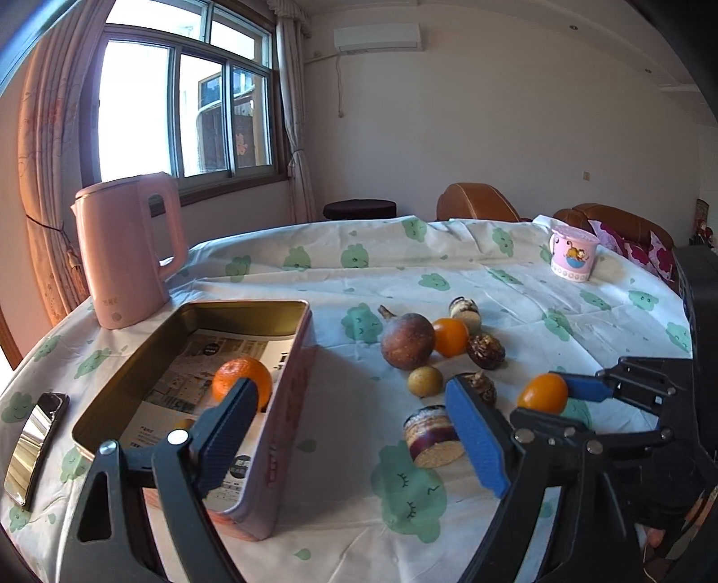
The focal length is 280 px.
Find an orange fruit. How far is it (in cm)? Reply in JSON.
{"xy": [547, 391], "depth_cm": 13.5}
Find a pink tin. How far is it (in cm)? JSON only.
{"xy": [572, 245], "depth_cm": 35.5}
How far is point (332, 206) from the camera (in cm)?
214.0
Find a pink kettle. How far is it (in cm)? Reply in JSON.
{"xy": [125, 274], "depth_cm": 29.4}
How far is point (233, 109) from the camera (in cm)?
138.6
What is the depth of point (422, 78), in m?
1.778
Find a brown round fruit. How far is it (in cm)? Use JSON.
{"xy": [407, 339], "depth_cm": 20.9}
